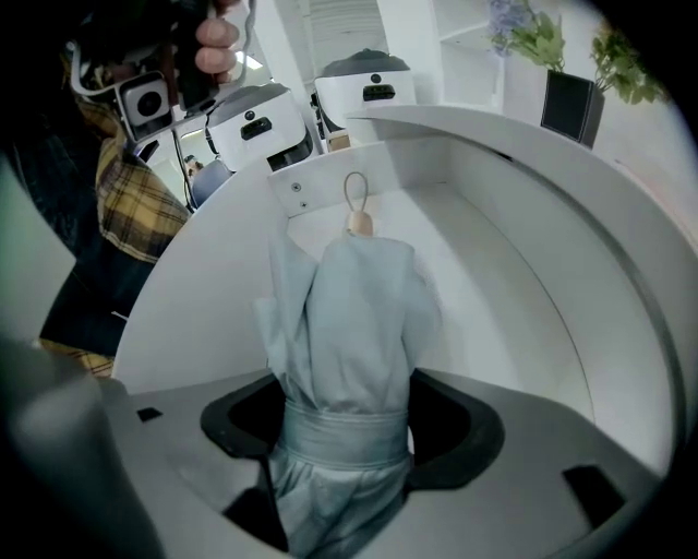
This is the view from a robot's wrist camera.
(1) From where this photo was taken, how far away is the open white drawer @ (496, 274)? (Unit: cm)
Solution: It's about 14 cm away.
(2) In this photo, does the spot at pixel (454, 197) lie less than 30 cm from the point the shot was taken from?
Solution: yes
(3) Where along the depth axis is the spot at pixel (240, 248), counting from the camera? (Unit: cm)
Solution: Its depth is about 15 cm.
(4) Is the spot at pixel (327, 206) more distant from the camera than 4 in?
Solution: yes
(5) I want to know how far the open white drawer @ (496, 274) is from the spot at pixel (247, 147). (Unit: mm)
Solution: They're about 1107 mm apart.
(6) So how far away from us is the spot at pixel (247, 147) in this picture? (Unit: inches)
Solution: Roughly 25 in from the viewpoint.
